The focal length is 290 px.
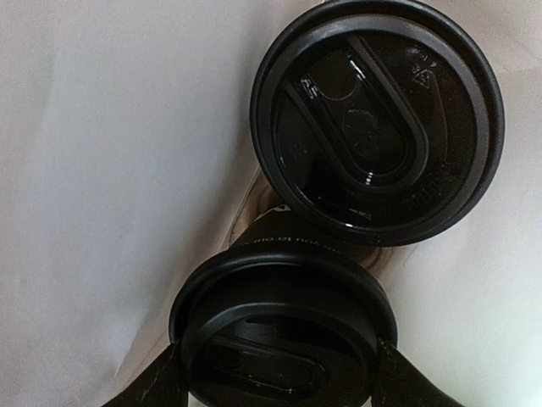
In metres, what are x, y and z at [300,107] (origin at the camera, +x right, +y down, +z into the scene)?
(0.008, -0.035, 0.095)

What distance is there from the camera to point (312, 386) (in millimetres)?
82

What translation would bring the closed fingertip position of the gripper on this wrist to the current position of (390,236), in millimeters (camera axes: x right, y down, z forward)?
(42, -43, 9)

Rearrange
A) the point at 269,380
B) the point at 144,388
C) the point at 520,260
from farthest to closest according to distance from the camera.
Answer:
the point at 520,260 → the point at 269,380 → the point at 144,388

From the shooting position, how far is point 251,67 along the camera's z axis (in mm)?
129

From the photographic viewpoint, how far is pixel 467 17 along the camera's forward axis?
0.15 m

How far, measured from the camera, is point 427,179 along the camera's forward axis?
9.5 cm

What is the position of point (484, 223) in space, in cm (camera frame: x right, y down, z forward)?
(14.4, 1.0, 16.1)

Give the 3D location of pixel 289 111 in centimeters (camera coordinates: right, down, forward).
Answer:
(0.5, -3.5, 9.8)

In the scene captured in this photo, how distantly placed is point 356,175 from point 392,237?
2.8 centimetres

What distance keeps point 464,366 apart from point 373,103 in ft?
0.67

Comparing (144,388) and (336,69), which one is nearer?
(144,388)

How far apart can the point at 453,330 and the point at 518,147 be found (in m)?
0.14

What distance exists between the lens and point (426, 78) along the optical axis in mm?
81

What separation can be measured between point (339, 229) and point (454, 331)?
15.2cm

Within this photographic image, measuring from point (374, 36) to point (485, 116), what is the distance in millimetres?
49

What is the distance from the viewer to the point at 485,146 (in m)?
0.08

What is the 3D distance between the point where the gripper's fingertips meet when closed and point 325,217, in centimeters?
5.5

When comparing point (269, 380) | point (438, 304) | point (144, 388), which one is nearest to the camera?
point (144, 388)

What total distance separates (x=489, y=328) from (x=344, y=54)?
0.662ft

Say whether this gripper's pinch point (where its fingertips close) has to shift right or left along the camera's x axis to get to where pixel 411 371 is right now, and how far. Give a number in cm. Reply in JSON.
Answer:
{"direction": "right", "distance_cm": 3.8}

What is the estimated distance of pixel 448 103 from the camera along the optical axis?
0.08 metres

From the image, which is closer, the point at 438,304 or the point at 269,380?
the point at 269,380

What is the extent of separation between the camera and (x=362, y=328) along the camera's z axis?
0.08 metres

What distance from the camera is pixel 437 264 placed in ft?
0.60

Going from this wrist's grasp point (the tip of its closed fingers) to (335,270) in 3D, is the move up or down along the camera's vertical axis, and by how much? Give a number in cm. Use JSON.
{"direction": "up", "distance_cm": 3.4}
